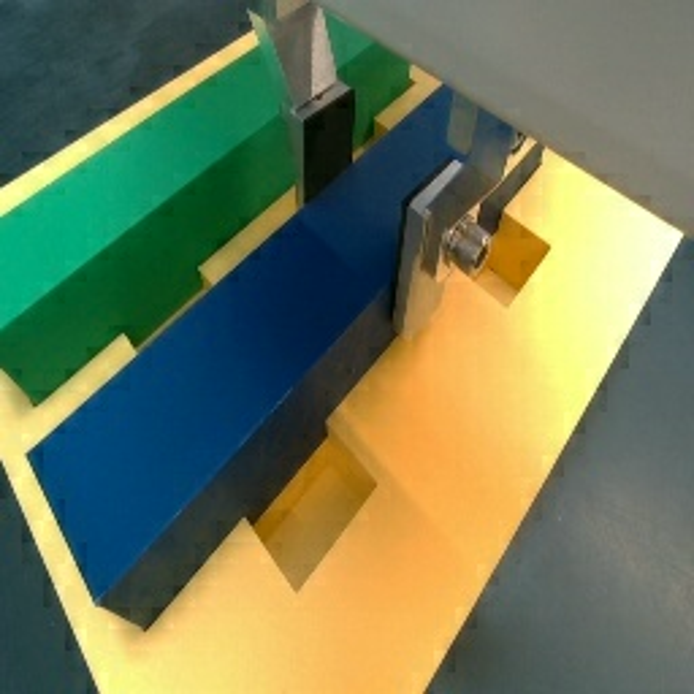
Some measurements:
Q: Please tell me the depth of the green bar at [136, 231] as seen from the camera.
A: About 14.2 centimeters
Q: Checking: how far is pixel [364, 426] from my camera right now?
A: About 13.4 centimeters
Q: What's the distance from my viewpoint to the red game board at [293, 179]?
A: I can't find the red game board in this picture.
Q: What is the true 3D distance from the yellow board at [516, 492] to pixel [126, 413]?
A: About 10.7 centimeters
